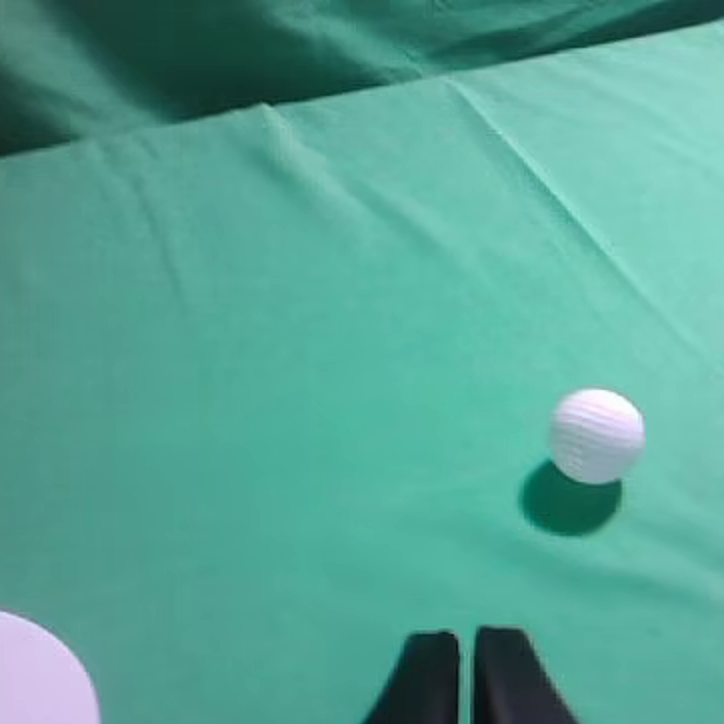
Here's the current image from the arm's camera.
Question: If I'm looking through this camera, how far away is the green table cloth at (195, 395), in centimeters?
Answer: Approximately 42.3 centimeters.

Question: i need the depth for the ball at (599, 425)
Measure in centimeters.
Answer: 36.5 centimeters, roughly.

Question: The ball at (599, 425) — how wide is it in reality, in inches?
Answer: 1.4 inches or so.

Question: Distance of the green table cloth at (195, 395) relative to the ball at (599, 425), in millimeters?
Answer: They're about 176 millimeters apart.

